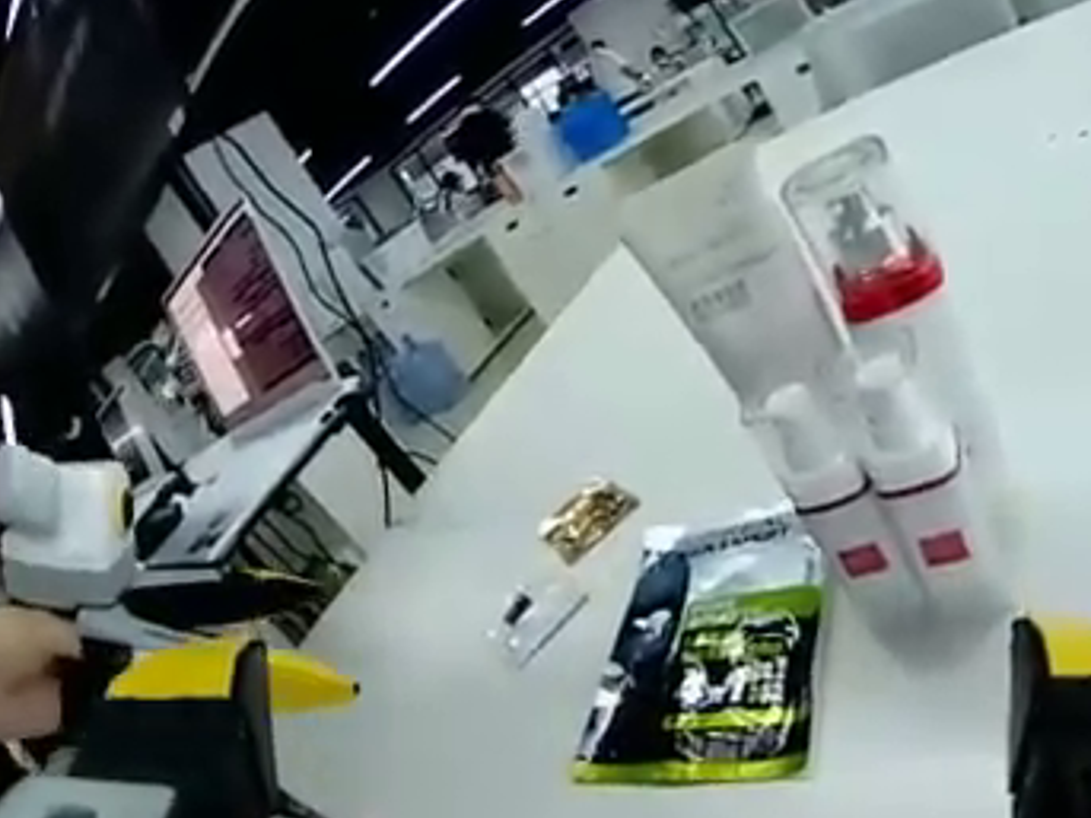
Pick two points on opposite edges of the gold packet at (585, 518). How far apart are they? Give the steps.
True span ≈ 6.4 cm
Opposite edges: (552, 549), (621, 487)
Span in the image = √((621 − 552)² + (549 − 487)²) = 93 px
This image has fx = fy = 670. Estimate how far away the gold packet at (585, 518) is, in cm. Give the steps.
Depth = focal length × true span / span in the image = 670 × 6.4 / 93 = 46.1 cm
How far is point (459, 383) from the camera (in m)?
3.560
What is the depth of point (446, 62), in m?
4.842
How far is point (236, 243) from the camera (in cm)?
64.7
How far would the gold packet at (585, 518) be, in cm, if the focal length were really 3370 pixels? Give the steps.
Depth = focal length × true span / span in the image = 3370 × 6.4 / 93 = 231.9 cm
